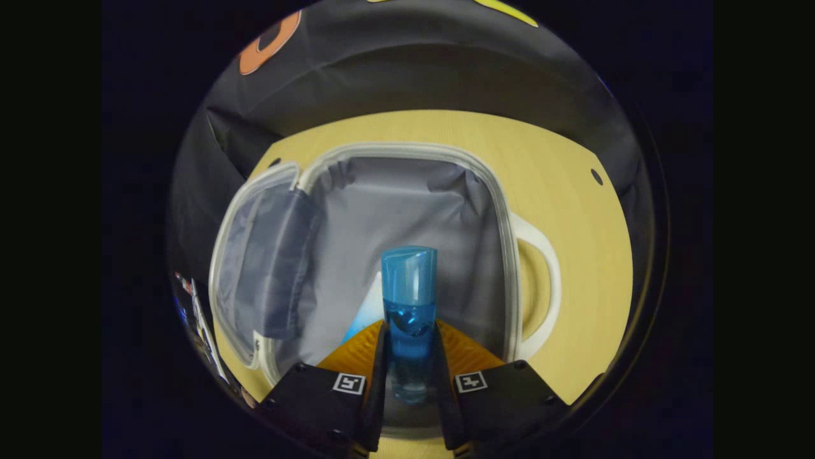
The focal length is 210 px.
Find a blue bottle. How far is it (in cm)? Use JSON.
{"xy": [403, 311], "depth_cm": 12.1}
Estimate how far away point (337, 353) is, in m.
0.099
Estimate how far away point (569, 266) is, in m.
0.209
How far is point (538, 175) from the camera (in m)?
0.266
